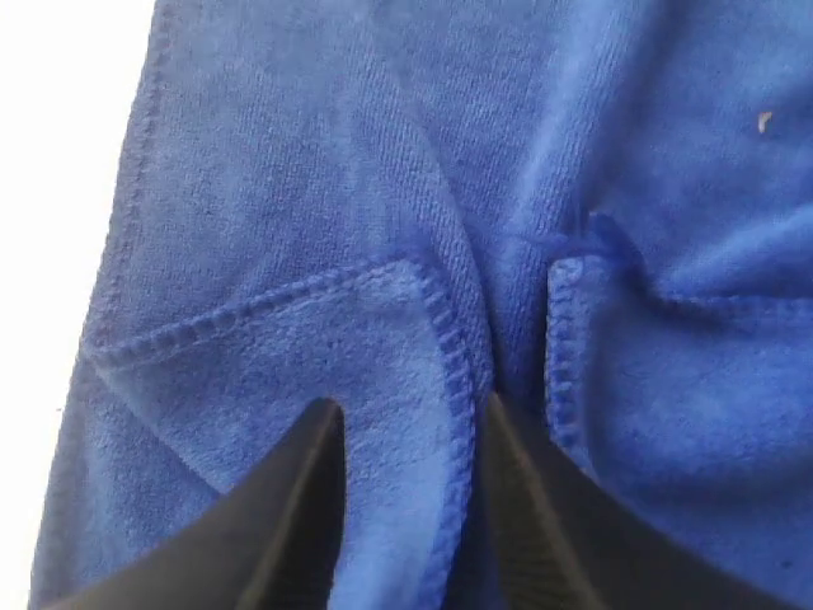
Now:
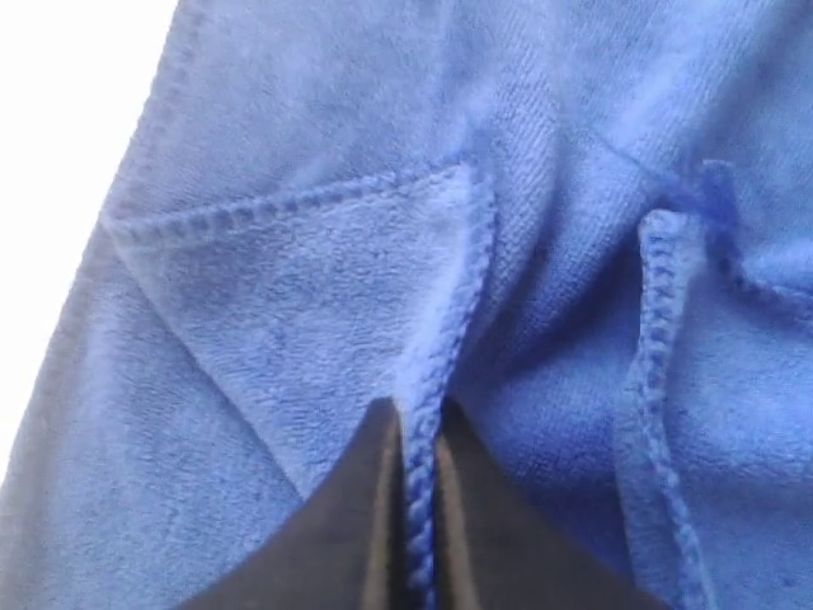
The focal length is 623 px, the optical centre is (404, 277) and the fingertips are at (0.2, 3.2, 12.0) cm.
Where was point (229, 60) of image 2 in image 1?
[173, 191]
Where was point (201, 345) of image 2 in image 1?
[183, 446]
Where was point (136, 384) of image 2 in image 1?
[136, 490]
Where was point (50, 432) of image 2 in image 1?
[66, 548]
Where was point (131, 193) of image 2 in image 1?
[105, 321]
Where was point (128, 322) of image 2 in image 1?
[119, 435]
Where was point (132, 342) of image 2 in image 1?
[126, 452]
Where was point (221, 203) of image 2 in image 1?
[184, 318]
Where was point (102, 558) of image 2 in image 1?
out of view
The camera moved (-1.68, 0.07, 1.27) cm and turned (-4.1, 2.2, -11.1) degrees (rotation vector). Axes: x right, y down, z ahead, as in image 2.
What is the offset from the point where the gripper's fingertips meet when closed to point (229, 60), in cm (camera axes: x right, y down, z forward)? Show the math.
Same point in image 1: (173, 191)
Lens distortion: small
Without the rotation = (173, 191) rotated by (4.1, -2.2, 11.1) degrees = (168, 97)
Shift in x = 168 - 229 = -61 px
Pixels from centre = 168 - 404 = -236 px
Depth = (focal length * move right - pixels from centre * move ahead) / shift = (623 * (-1.68) - (-236) * 1.27) / (-61) = (-1046.64 - (-299.72)) / (-61) = -746.92 / (-61) = 12.2 cm
Right of the camera = (x - centre x) * depth / focal length = (229 - 404) * 12.2 / 623 = -3.4 cm
Down from the camera = (y - centre y) * depth / focal length = (60 - 277) * 12.2 / 623 = -4.2 cm
From the fingertips = (right, down, depth) - fingertips = (-3.4, -4.2, 12.2) - (0.2, 3.2, 12.0) = (-3.6, -7.4, 0.2) cm
Is that point where the fingertips would close? no
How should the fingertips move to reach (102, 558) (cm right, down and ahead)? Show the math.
Same point in image 1: out of view, so can't triangulate
Depth ~ 13.2 cm
Right of the camera = (x - centre x) * depth / focal length = (102 - 404) * 13.2 / 623 = -6.4 cm
Down from the camera = (y - centre y) * depth / focal length = (558 - 277) * 13.2 / 623 = 6.0 cm
From the fingertips = (right, down, depth) - fingertips = (-6.4, 6.0, 13.2) - (0.2, 3.2, 12.0) = (-6.6, 2.8, 1.2) cm
Is that point where the fingertips would close? no
